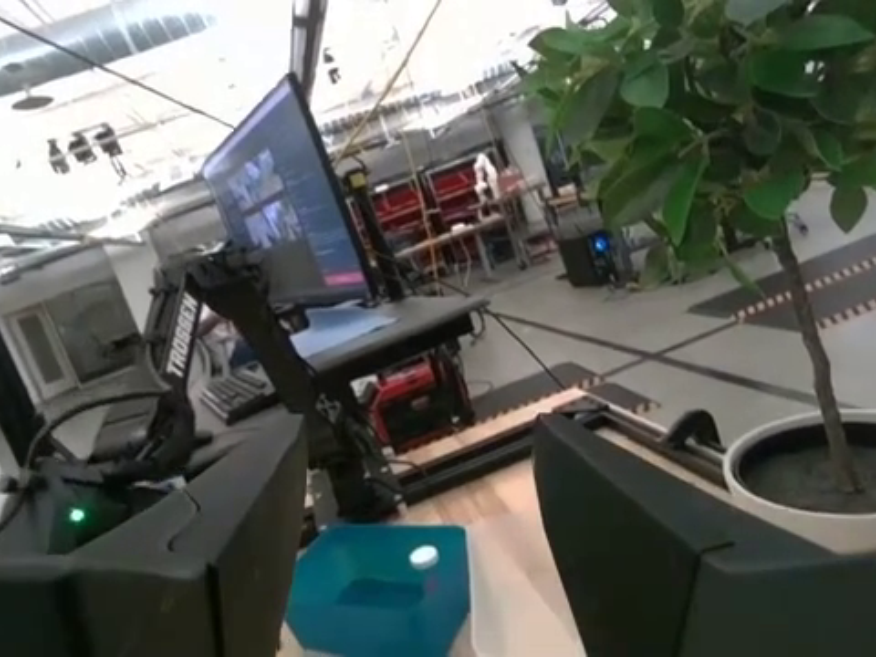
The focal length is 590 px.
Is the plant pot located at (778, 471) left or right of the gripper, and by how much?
Right by 28.8 cm.

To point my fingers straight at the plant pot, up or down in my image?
Down.

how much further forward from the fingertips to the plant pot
26.0 cm.

